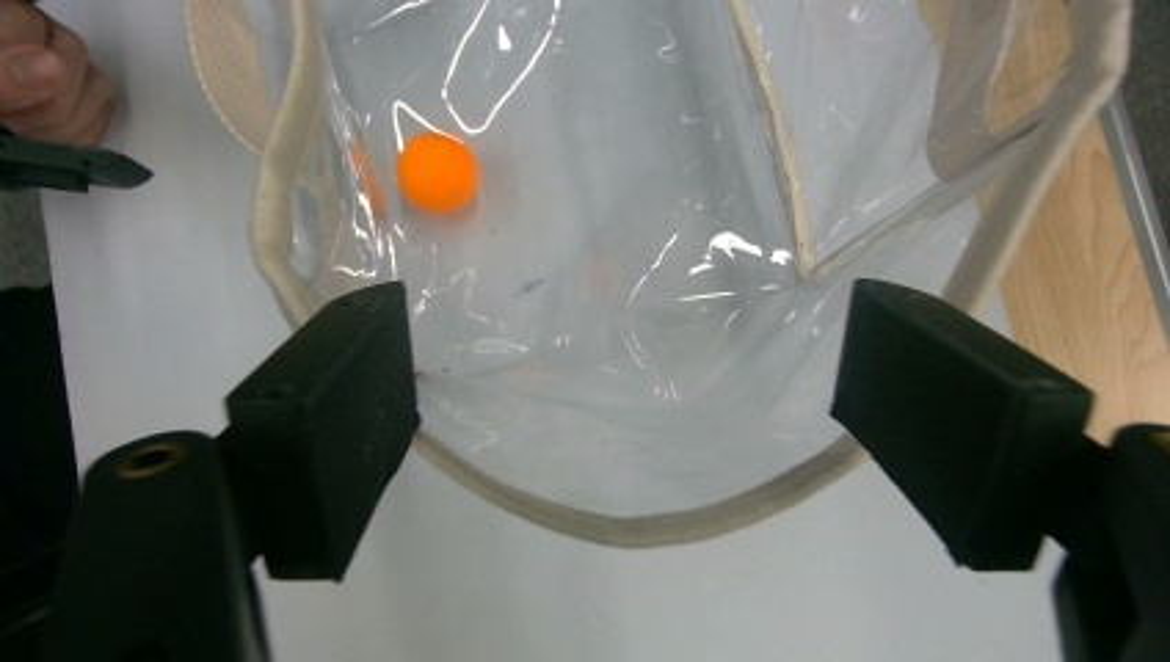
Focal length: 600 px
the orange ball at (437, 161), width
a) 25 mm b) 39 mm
b

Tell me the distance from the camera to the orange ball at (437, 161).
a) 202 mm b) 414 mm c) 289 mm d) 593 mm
c

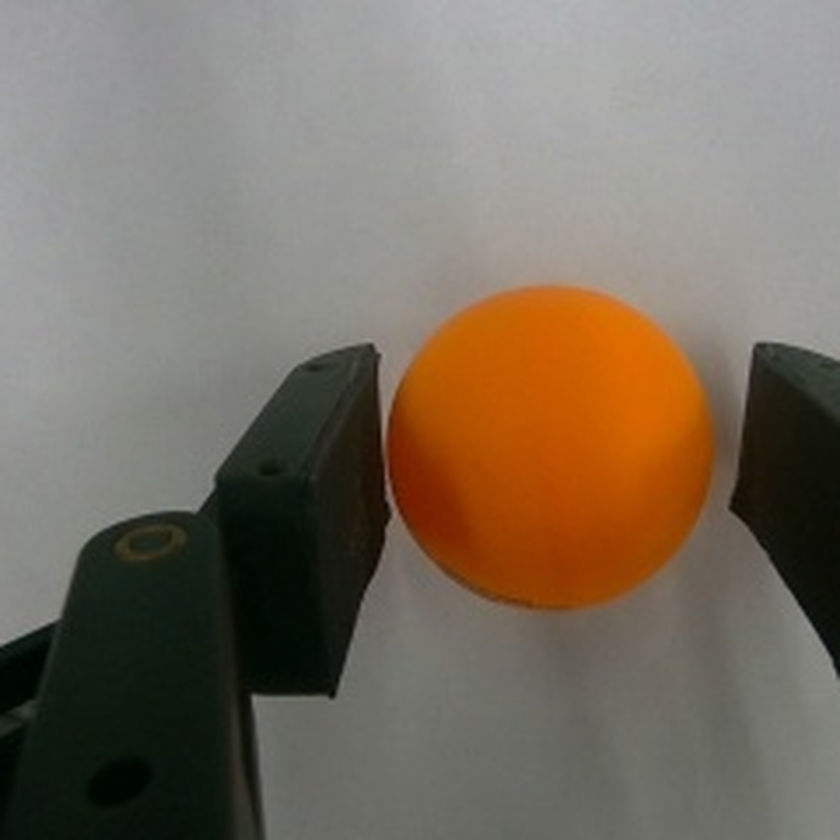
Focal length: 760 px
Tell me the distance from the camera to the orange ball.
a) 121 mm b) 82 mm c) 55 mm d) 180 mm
b

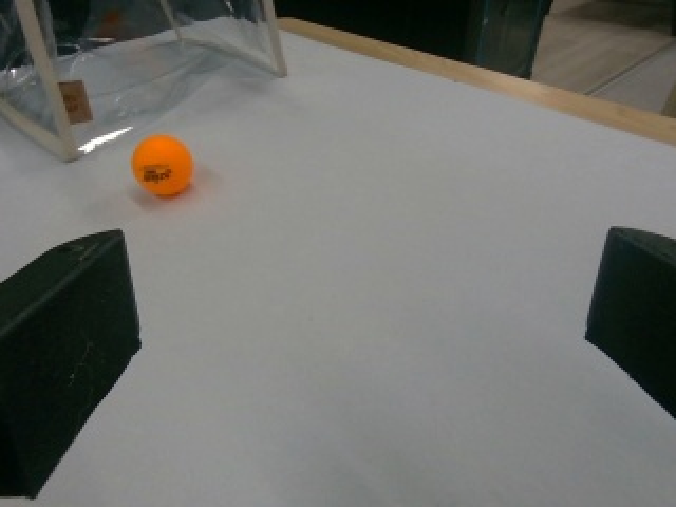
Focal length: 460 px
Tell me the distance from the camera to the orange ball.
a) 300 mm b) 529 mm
a

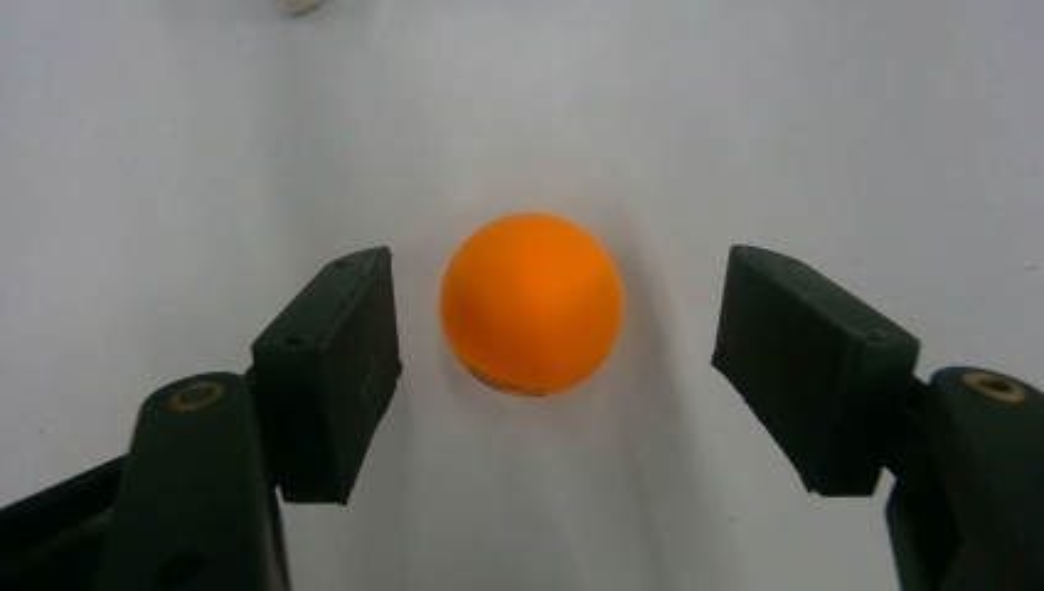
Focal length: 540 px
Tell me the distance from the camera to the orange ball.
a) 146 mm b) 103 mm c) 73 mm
b

